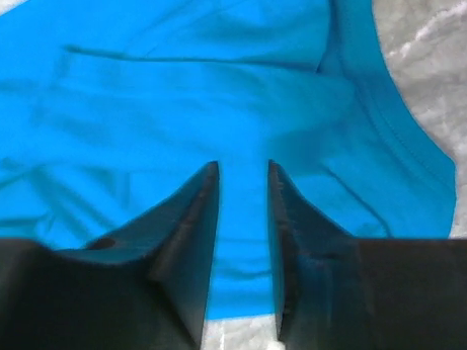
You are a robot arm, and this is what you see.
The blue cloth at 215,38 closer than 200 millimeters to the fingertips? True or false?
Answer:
True.
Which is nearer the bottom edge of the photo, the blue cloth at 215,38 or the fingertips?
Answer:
The fingertips.
